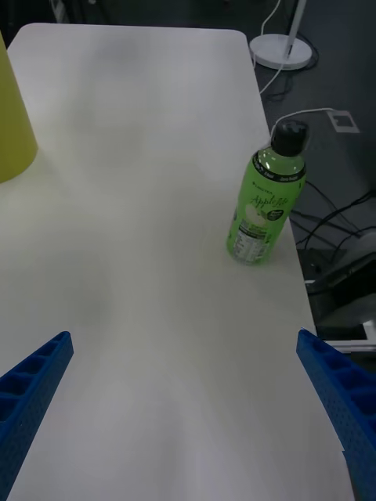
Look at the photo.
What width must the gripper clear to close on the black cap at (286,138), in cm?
About 3.0 cm.
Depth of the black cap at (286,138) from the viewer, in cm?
Maybe 28.0 cm.
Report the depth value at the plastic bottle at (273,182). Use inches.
Its depth is about 12.0 in.
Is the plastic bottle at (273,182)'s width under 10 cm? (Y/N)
Y
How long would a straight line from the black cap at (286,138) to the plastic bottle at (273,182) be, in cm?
Around 4.3 cm, point to point.
